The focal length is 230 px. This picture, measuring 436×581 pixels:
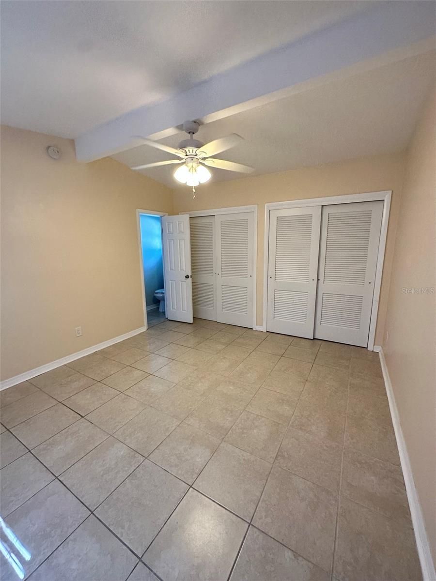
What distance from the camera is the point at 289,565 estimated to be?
3.41 ft

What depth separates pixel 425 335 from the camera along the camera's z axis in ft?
4.44

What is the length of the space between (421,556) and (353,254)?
2697 mm

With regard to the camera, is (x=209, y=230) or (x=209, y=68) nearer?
(x=209, y=68)

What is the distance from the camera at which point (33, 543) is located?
114cm

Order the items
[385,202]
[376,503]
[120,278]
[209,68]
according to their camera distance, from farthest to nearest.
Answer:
[120,278], [385,202], [209,68], [376,503]

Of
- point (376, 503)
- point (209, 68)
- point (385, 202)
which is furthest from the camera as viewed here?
point (385, 202)

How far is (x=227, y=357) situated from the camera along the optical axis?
2.97m

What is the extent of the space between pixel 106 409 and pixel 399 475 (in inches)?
87.3

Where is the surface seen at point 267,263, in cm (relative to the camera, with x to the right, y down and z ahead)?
(77, -42, 357)

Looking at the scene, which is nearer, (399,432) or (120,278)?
(399,432)

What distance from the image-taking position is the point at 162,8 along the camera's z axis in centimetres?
118

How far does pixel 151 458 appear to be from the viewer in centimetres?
158

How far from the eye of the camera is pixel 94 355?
10.2 ft

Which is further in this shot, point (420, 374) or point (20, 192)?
point (20, 192)

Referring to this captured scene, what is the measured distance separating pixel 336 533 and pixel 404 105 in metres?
2.85

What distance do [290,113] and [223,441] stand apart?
2712mm

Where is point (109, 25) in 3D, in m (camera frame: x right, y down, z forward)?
(-0.60, -1.46, 1.27)

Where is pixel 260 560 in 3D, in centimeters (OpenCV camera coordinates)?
(20, 124, 106)

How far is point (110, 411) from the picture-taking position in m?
2.03

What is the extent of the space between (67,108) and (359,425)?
3.64 metres

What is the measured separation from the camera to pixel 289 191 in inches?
127

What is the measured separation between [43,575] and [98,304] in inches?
103
